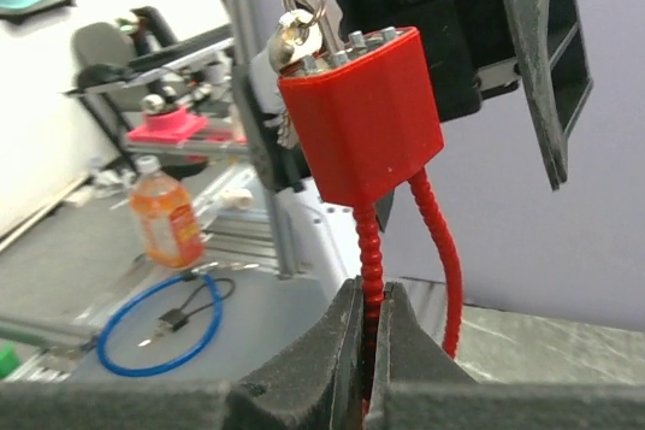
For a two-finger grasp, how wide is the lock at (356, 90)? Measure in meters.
Approx. 0.033 m.
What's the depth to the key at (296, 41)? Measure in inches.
Approx. 4.3 in.
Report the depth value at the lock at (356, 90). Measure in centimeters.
Approx. 10.9 cm.
